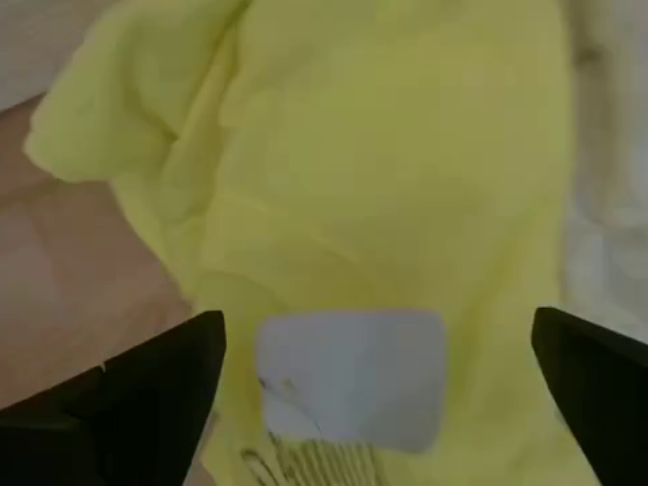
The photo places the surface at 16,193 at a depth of 212 millimeters.
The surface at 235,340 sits 128 millimeters from the camera.
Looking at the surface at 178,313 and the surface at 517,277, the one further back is the surface at 178,313.
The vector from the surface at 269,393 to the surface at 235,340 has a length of 19 millimeters.
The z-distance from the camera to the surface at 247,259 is 129 millimeters.
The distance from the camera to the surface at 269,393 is 118 millimeters.
